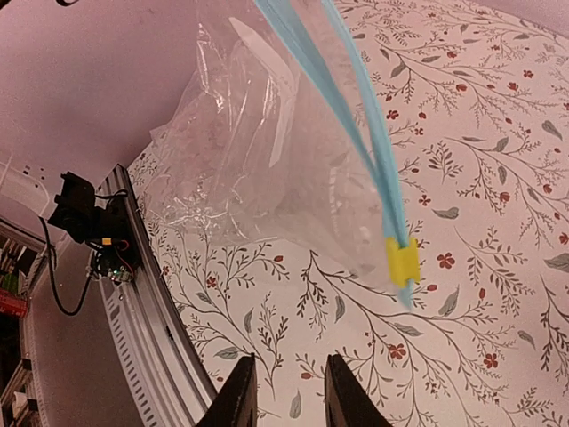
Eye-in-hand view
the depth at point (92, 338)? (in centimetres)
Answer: 42.5
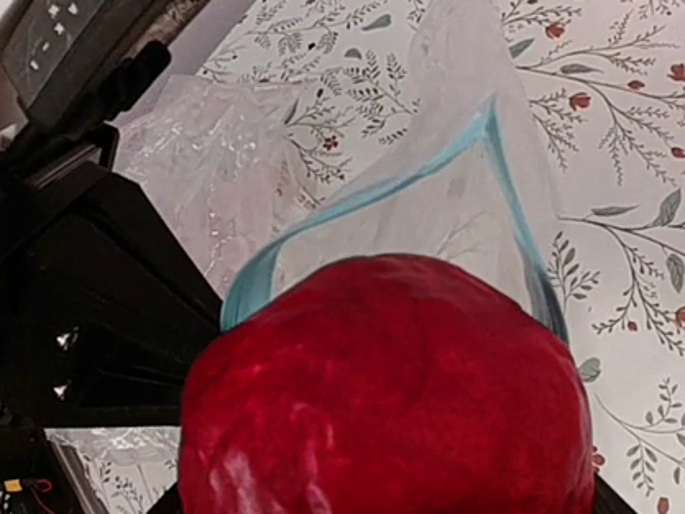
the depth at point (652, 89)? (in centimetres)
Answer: 32.0
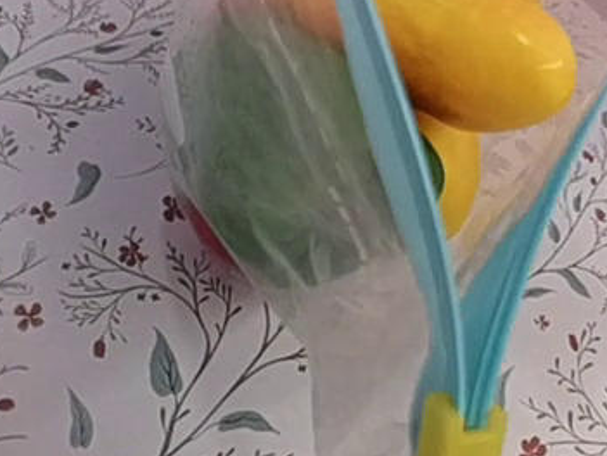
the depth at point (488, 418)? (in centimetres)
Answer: 7.0
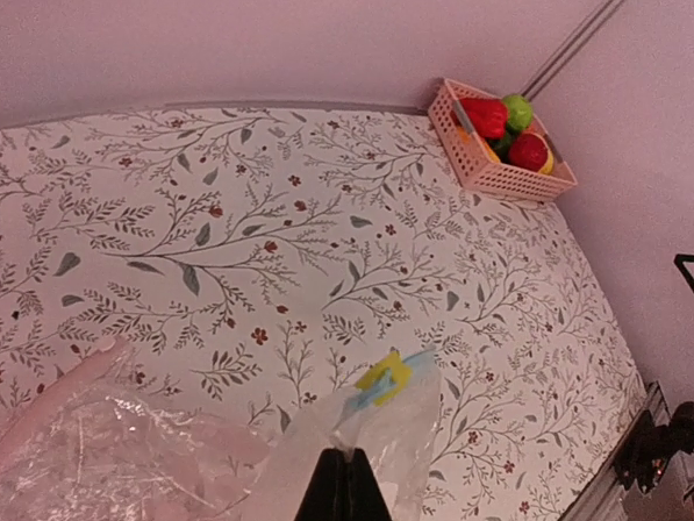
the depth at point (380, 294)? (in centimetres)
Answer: 47.0
